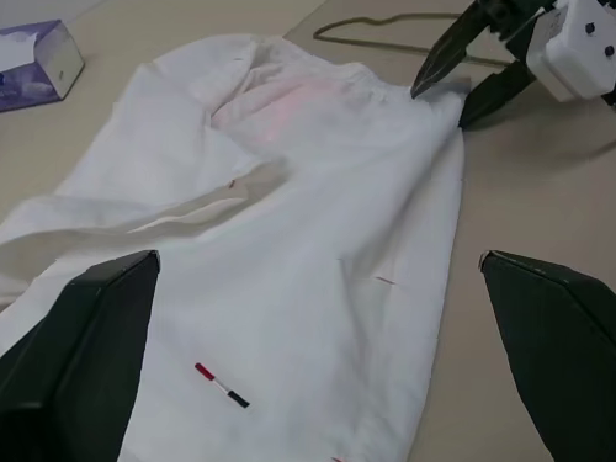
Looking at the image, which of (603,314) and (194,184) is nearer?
(603,314)

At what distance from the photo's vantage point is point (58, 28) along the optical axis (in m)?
0.534

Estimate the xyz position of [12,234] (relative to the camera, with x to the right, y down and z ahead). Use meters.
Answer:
(-0.185, 0.002, 0.289)

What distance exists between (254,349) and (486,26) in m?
0.255

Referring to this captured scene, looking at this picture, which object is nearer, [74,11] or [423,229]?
[423,229]

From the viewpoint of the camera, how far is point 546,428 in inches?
3.27

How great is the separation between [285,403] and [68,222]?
19.0cm

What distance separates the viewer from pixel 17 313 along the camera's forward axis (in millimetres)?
278

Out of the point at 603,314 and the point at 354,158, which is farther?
the point at 354,158

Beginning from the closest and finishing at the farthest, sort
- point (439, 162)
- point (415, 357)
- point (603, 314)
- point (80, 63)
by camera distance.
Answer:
point (603, 314)
point (415, 357)
point (439, 162)
point (80, 63)

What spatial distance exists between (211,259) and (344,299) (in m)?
0.085

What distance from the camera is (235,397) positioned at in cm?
21.6

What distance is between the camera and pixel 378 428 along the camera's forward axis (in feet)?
0.668

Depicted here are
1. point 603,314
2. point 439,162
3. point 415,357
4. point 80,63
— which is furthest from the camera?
point 80,63

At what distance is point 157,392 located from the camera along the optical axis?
0.747ft

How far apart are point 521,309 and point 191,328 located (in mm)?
190

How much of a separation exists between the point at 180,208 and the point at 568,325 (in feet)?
0.883

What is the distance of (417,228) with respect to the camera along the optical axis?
284 millimetres

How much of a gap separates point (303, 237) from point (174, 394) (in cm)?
11.3

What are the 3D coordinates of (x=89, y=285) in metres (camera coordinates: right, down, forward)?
(-0.035, 0.009, 0.075)

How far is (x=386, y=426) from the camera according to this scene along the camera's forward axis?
20.4 cm

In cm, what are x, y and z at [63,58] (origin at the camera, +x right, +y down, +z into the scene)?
(-27.9, -19.8, 53.3)

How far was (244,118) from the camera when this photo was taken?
0.385 metres
